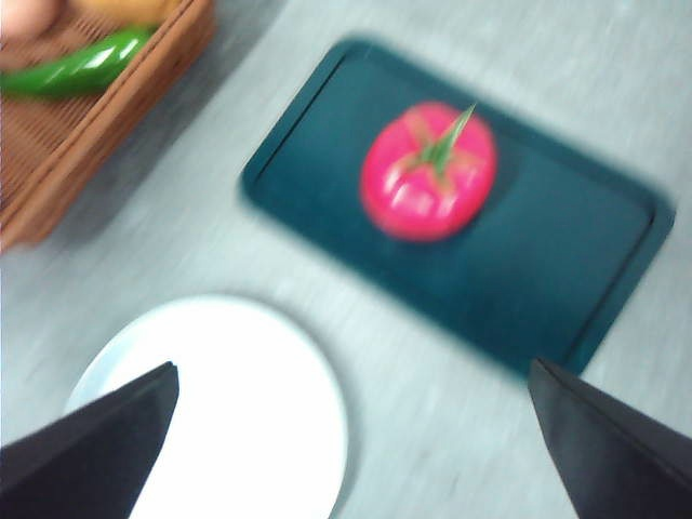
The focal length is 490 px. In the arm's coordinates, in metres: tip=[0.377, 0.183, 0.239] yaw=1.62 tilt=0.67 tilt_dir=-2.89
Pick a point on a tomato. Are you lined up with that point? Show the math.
Tomato: pixel (430, 162)
Where the gripper would land if lowered straight down: (400, 390)
Error right in the image: about 0.022 m
Error up in the image: about 0.125 m
Image right, in the arm's axes = (cos(yaw), sin(yaw)) = (cos(1.62), sin(1.62)) = (-0.049, 0.999)
Image up, in the arm's axes = (-sin(yaw), cos(yaw)) = (-0.999, -0.049)
Move = error right * image right + error up * image up = 0.022 * (-0.049, 0.999) + 0.125 * (-0.999, -0.049) = (-0.126, 0.016) m
New position = tip + move = (0.377, 0.183) + (-0.126, 0.016) = (0.251, 0.199) m
Length of the move = sqrt((-0.126)^2 + 0.016^2) = 0.127 m
Lined up (within 0.02 m)? 0.127 >= 0.02, so no
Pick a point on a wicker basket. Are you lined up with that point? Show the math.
Wicker basket: pixel (72, 151)
Where the gripper would land if lowered straight down: (400, 390)
Error right in the image: about -0.198 m
Error up in the image: about 0.141 m
Image right, in the arm's axes = (cos(yaw), sin(yaw)) = (cos(1.62), sin(1.62)) = (-0.049, 0.999)
Image up, in the arm's axes = (-sin(yaw), cos(yaw)) = (-0.999, -0.049)
Move = error right * image right + error up * image up = -0.198 * (-0.049, 0.999) + 0.141 * (-0.999, -0.049) = (-0.131, -0.205) m
New position = tip + move = (0.377, 0.183) + (-0.131, -0.205) = (0.246, -0.022) m
Length of the move = sqrt((-0.131)^2 + (-0.205)^2) = 0.243 m
Lined up (within 0.02 m)? 0.243 >= 0.02, so no
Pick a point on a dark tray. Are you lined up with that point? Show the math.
Dark tray: pixel (534, 281)
Where the gripper would land if lowered straight down: (400, 390)
Error right in the image: about 0.089 m
Error up in the image: about 0.071 m
Image right, in the arm's axes = (cos(yaw), sin(yaw)) = (cos(1.62), sin(1.62)) = (-0.049, 0.999)
Image up, in the arm's axes = (-sin(yaw), cos(yaw)) = (-0.999, -0.049)
Move = error right * image right + error up * image up = 0.089 * (-0.049, 0.999) + 0.071 * (-0.999, -0.049) = (-0.075, 0.085) m
New position = tip + move = (0.377, 0.183) + (-0.075, 0.085) = (0.302, 0.268) m
Length of the move = sqrt((-0.075)^2 + 0.085^2) = 0.113 m
Lined up (within 0.02 m)? 0.113 >= 0.02, so no
